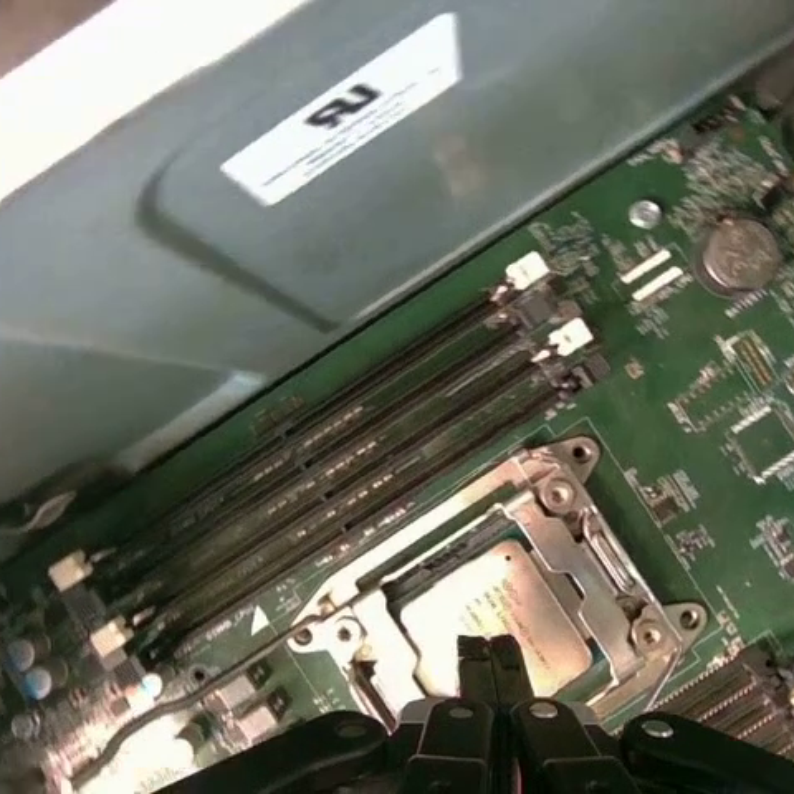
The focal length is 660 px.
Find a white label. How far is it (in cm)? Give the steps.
Location: (416, 70)
Edges: (242, 188), (457, 42)
Apparent size = sqrt((457 - 242)^2 + (188 - 42)^2) = 260 px
True size ≈ 3.1 cm
Depth = focal length * true size / apparent size = 660 * 3.1 / 260 = 7.9 cm
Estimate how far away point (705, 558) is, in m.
0.184
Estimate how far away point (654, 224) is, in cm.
18.4
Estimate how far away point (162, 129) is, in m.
0.060
